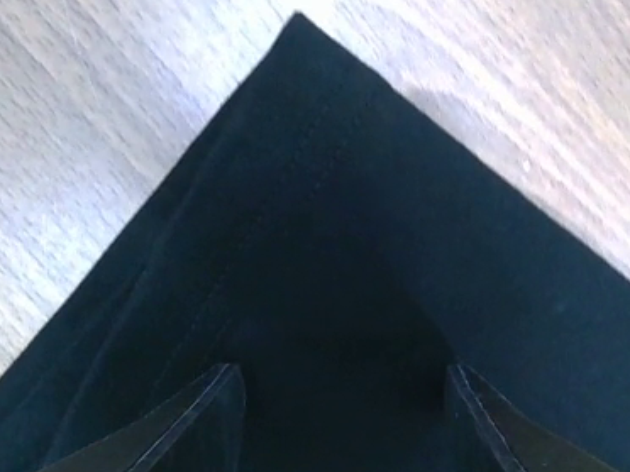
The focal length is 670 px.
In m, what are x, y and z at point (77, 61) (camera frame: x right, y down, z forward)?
(-0.051, -0.037, 0.151)

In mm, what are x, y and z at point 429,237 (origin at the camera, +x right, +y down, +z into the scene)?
(26, 0, 152)

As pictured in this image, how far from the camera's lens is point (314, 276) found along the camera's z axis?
0.15m

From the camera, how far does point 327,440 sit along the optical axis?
0.522 feet

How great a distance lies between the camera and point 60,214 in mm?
154

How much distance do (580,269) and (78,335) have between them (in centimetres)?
11.8

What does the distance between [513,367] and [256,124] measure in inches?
3.27

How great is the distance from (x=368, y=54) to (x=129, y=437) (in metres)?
0.09

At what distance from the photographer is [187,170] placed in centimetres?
15.3

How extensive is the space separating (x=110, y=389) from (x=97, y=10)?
84 mm

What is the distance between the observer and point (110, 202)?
0.505ft

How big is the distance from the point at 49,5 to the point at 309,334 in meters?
0.09

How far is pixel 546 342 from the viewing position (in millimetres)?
155

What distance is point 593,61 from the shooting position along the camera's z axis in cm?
14.8

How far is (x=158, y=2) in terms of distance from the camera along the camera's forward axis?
5.88 inches

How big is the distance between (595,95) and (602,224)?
29mm

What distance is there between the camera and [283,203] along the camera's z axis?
0.15 metres

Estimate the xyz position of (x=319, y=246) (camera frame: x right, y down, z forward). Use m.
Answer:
(0.001, 0.002, 0.152)
